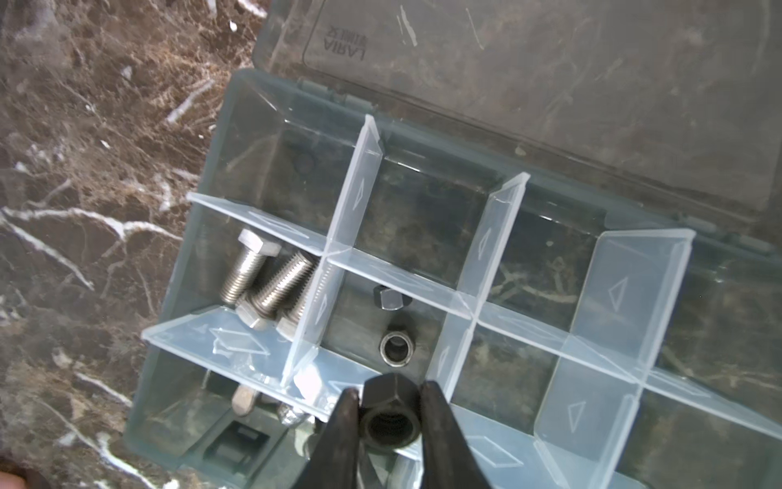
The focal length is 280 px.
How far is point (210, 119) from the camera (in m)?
0.190
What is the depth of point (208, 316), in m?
0.162
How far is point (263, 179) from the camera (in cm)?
18.1
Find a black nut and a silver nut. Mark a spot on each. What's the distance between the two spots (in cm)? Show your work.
Black nut: pixel (389, 425), depth: about 9.4 cm
Silver nut: pixel (389, 299), depth: about 17.0 cm
Offset across the image: about 2.5 cm
Depth offset = 17.0 - 9.4 = 7.6 cm
Distance = sqrt(offset across the image^2 + depth offset^2) = sqrt(2.5^2 + 7.6^2) = 8.0 cm
